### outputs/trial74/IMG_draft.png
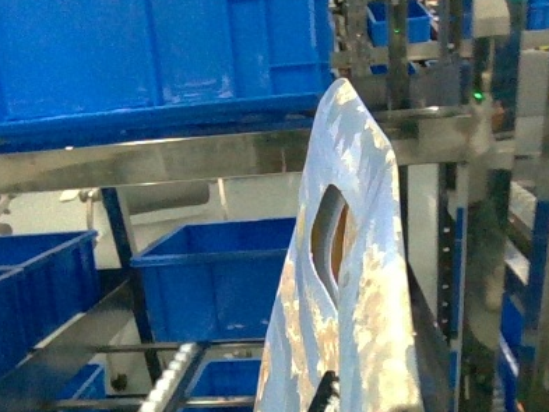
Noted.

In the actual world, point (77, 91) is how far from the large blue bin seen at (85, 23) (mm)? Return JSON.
{"result_mm": 54}
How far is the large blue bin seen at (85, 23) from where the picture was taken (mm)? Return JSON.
{"result_mm": 466}
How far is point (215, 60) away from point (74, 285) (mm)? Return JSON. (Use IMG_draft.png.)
{"result_mm": 885}
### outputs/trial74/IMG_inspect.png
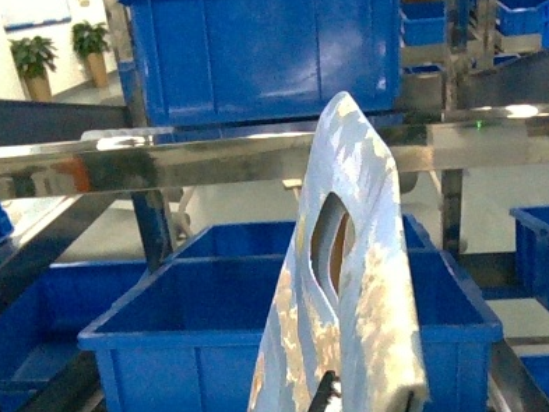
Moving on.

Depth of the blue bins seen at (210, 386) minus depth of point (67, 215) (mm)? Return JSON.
{"result_mm": -299}
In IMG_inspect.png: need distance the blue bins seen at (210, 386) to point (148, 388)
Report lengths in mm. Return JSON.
{"result_mm": 74}
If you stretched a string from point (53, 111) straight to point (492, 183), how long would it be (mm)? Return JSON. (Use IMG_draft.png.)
{"result_mm": 367}
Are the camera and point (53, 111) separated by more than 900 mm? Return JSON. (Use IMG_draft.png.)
{"result": false}
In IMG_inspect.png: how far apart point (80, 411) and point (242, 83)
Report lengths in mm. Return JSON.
{"result_mm": 535}
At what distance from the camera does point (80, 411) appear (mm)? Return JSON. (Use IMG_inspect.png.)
{"result_mm": 824}
